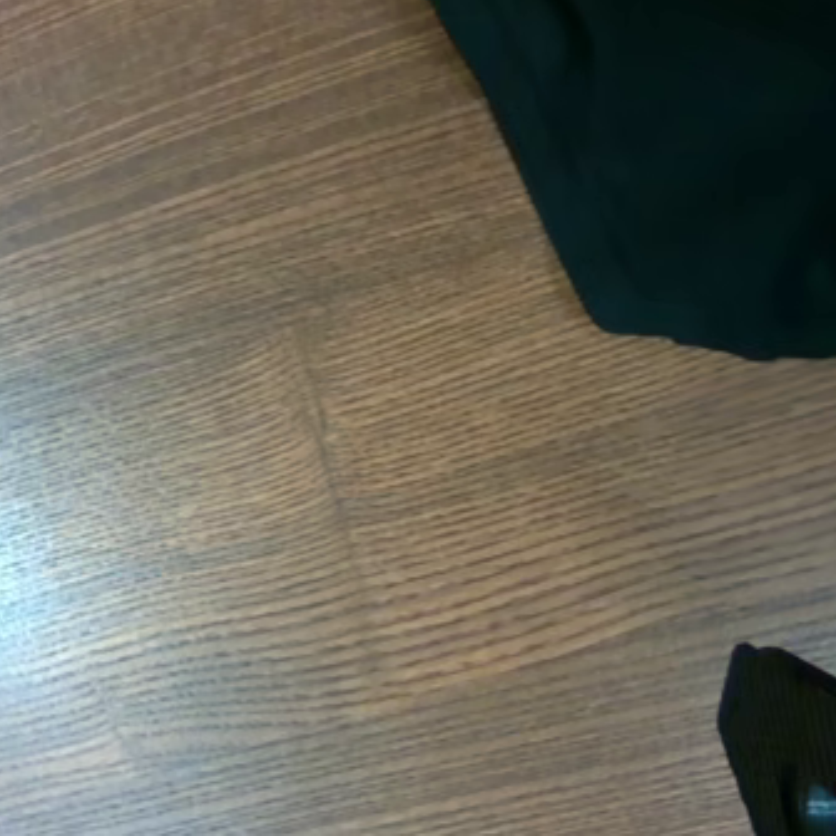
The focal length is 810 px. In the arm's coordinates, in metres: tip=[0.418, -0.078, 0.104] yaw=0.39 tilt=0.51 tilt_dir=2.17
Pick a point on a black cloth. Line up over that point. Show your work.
Black cloth: pixel (817, 123)
Where the gripper would land: (407, 552)
Gap right in the picture ≈ 0.095 m
Gap up in the picture ≈ 0.102 m
Picture right, in the arm's axes = (cos(yaw), sin(yaw)) = (cos(0.39), sin(0.39)) = (0.925, 0.380)
Picture up, in the arm's axes = (-sin(yaw), cos(yaw)) = (-0.380, 0.925)
Move = gap right × picture right + gap up × picture up = 0.095 × (0.925, 0.380) + 0.102 × (-0.380, 0.925) = (0.049, 0.130) m
Goal = tip + move = (0.418, -0.078) + (0.049, 0.130) = (0.467, 0.052) m
Length of the move = √(0.049² + 0.130²) = 0.139 m
Lined up before the move (within 0.02 m)? 0.139 ≥ 0.02, so no
